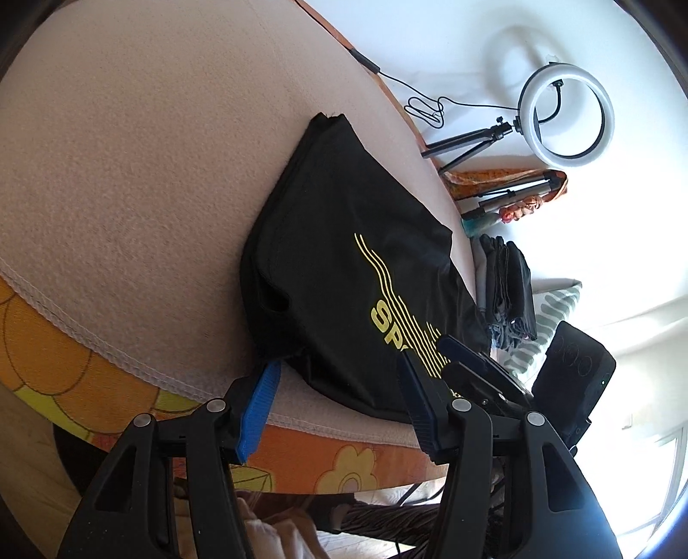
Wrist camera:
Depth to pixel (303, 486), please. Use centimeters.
About 11.0 cm.
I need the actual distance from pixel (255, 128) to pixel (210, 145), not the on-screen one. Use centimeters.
My estimate is 4.0 cm.
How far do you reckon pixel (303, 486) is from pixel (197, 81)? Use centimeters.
About 24.3 cm, straight-line.
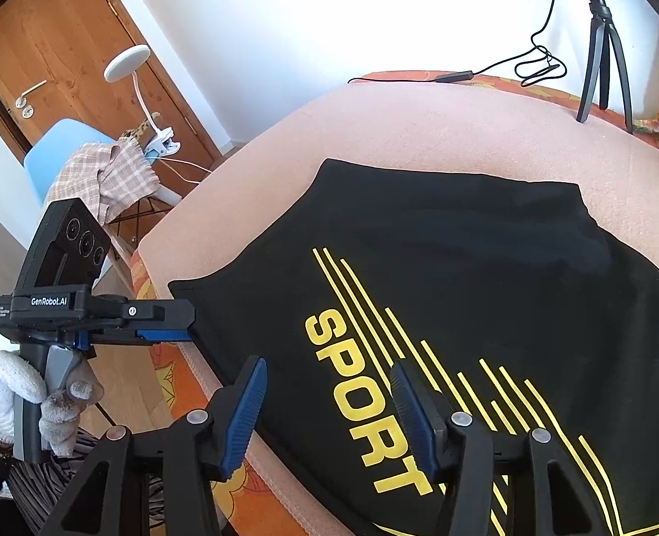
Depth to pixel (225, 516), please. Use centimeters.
About 11.5 cm.
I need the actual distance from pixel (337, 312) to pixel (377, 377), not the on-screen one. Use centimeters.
My estimate is 4.9 cm.
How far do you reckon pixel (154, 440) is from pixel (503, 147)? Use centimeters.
About 32.9 cm, straight-line.
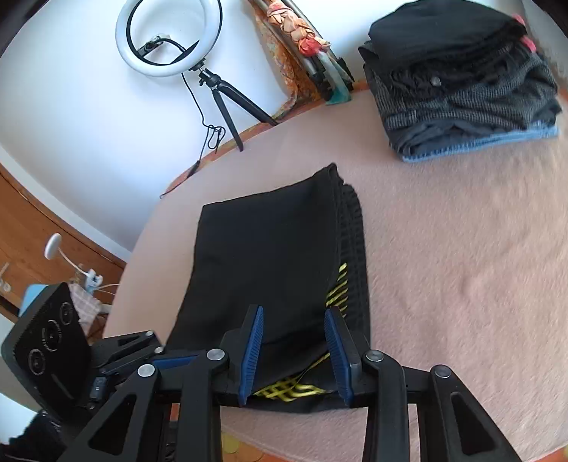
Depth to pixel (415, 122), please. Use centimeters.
About 17.2 cm.
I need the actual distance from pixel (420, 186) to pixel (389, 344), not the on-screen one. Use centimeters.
My estimate is 14.3 cm.
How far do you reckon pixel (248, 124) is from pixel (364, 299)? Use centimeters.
About 55.0 cm, straight-line.
